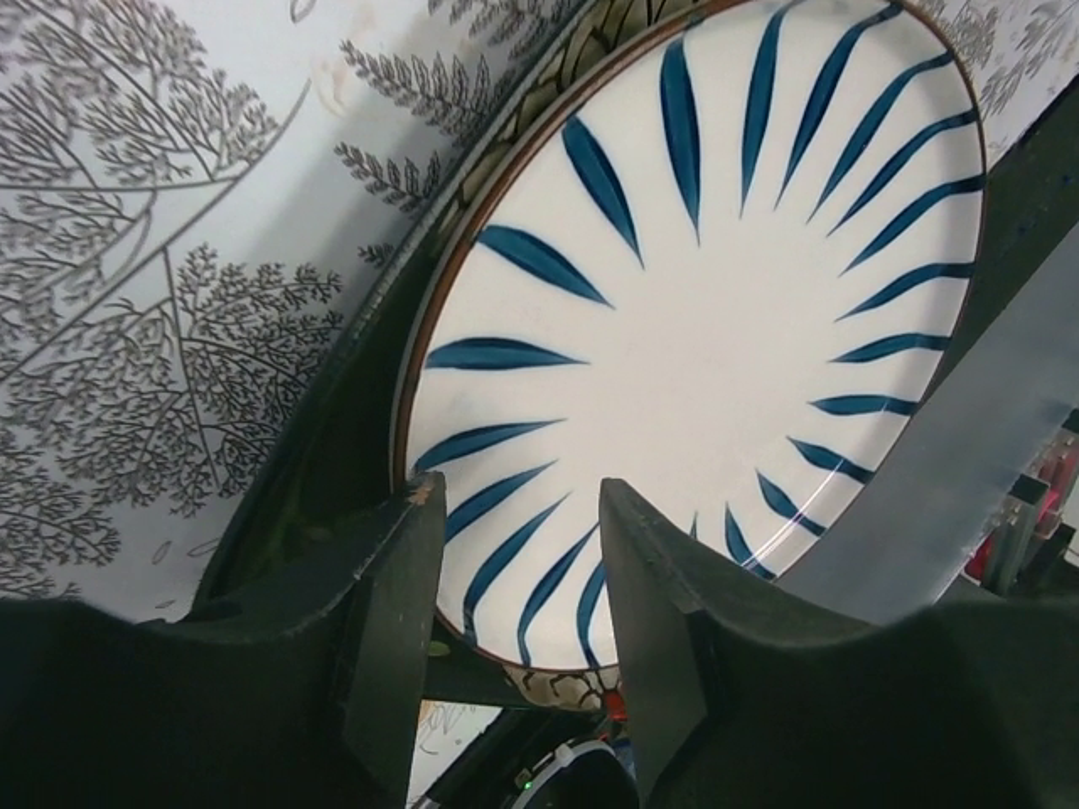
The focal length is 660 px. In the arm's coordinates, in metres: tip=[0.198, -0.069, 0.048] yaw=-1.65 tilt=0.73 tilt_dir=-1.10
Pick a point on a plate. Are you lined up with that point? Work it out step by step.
Plate: at (698, 294)
Where the gripper would land if lowered vertically: (485, 462)
Gap right in the image ≈ 0.066 m
Gap up in the image ≈ 0.030 m
Image right, in the arm's axes = (cos(yaw), sin(yaw)) = (cos(-1.65), sin(-1.65)) = (-0.079, -0.997)
Image up, in the arm's axes = (-sin(yaw), cos(yaw)) = (0.997, -0.079)
Move = gap right * image right + gap up * image up = 0.066 * (-0.079, -0.997) + 0.030 * (0.997, -0.079) = (0.025, -0.068) m
Target = tip + move = (0.198, -0.069) + (0.025, -0.068) = (0.223, -0.137) m
Distance to move = sqrt(0.025^2 + (-0.068)^2) = 0.072 m
Lined up (within 0.02 m)? 0.072 >= 0.02, so no
